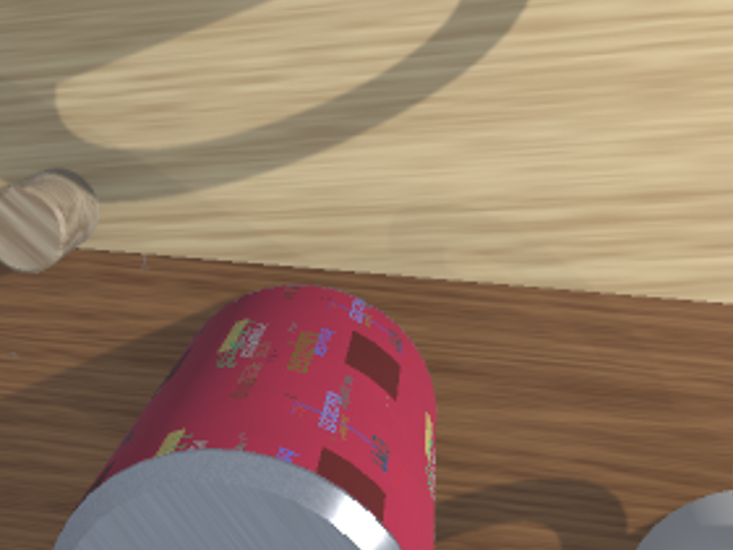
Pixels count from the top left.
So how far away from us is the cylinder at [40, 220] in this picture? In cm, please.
25.0

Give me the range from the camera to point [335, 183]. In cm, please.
27.1

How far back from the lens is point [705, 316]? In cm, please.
27.3

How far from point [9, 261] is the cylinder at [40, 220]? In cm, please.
1.5

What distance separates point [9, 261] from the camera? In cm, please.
25.4

